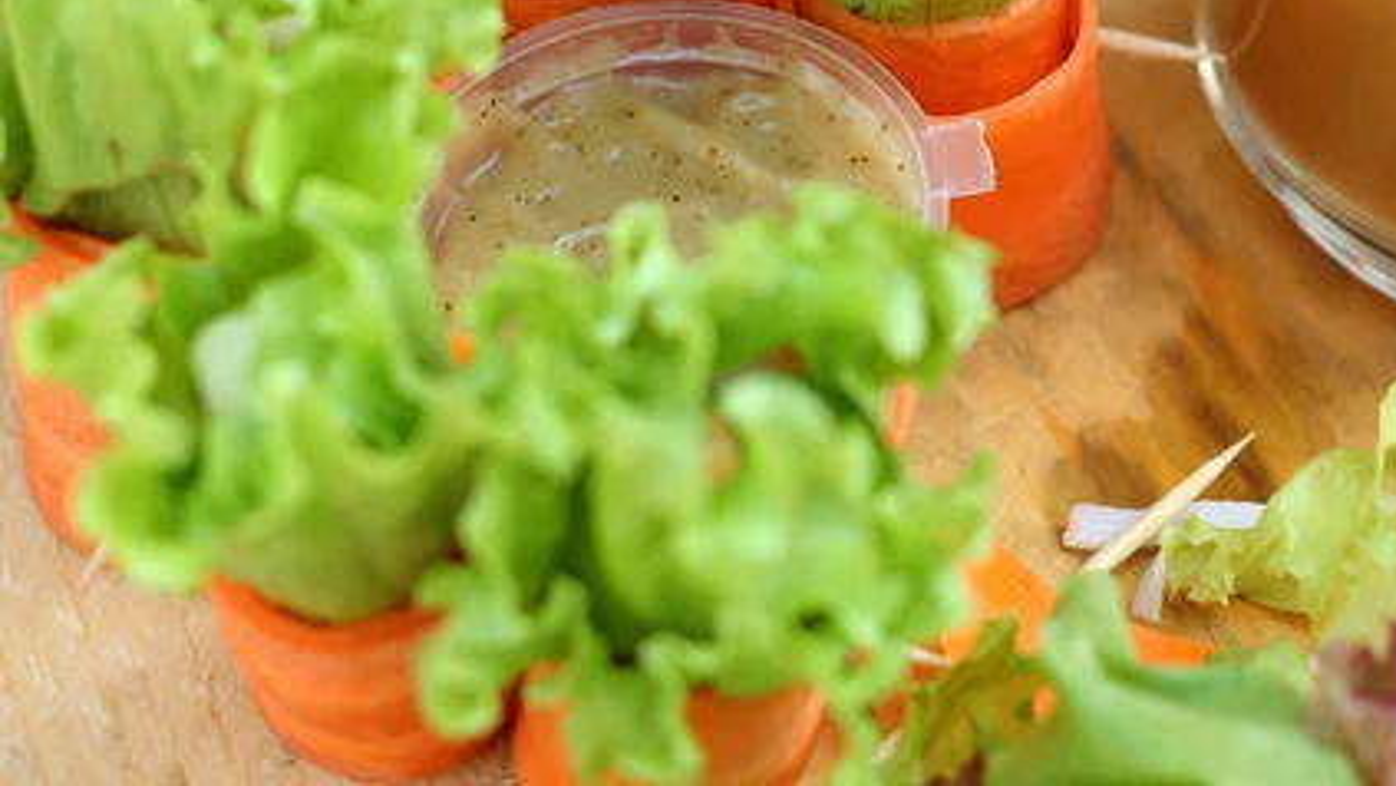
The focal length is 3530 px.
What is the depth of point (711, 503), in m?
0.29
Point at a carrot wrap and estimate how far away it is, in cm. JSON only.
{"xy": [1011, 113], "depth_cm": 38.6}
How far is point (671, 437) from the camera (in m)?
0.29
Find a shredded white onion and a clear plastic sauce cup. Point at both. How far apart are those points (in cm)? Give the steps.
Shredded white onion: pixel (1120, 516), depth ≈ 38.3 cm
Clear plastic sauce cup: pixel (678, 133), depth ≈ 37.6 cm
Gap across the image ≈ 6.3 cm
Depth gap = 38.3 - 37.6 = 0.7 cm
Total distance = sqrt(gap across the image^2 + depth gap^2) = sqrt(6.3^2 + 0.7^2) = 6.3 cm
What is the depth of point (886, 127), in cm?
37.2
